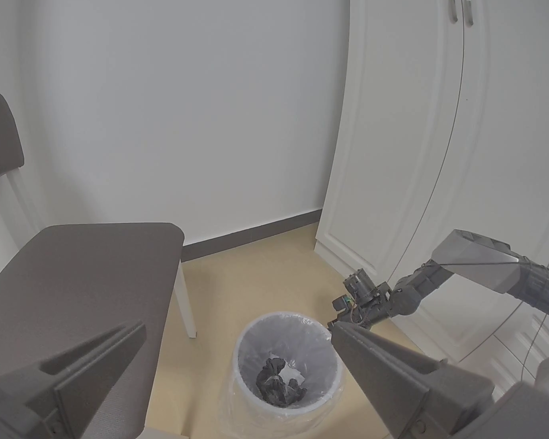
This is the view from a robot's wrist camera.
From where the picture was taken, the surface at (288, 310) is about 29.4 in away.
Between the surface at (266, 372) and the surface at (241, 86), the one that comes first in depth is the surface at (266, 372).
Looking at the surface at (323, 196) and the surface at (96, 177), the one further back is the surface at (323, 196).
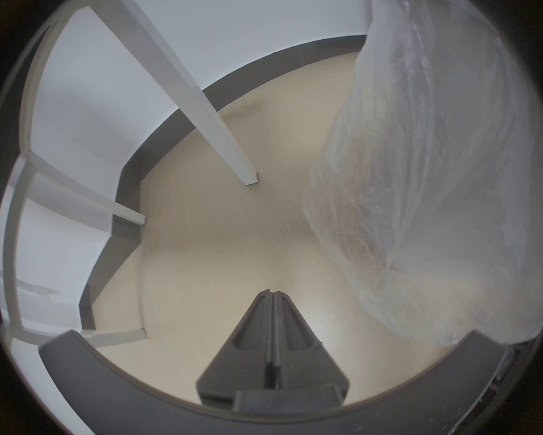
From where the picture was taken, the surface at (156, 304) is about 10.3 in away.
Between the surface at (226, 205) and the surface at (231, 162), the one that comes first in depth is the surface at (231, 162).
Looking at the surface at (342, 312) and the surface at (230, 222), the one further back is the surface at (230, 222).
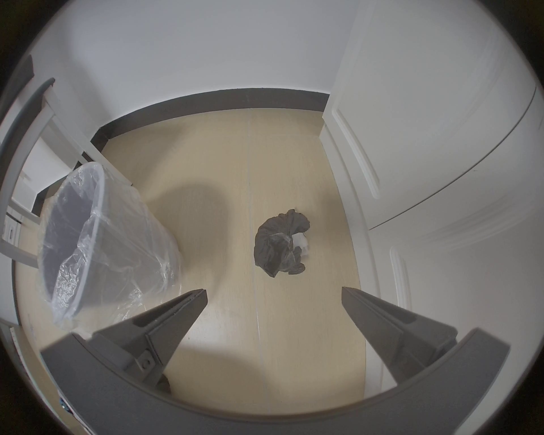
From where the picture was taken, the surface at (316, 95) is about 19.7 in away.
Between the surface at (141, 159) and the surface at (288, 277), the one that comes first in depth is the surface at (288, 277).
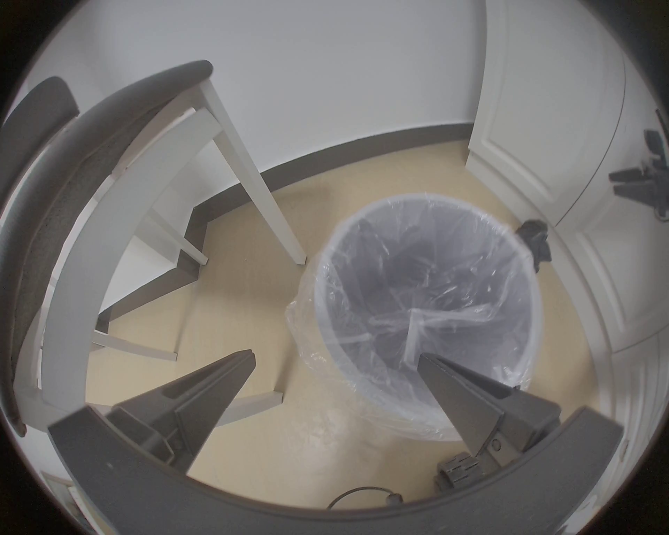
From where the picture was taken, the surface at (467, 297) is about 8.4 in away.
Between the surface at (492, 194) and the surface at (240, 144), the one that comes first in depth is the surface at (240, 144).
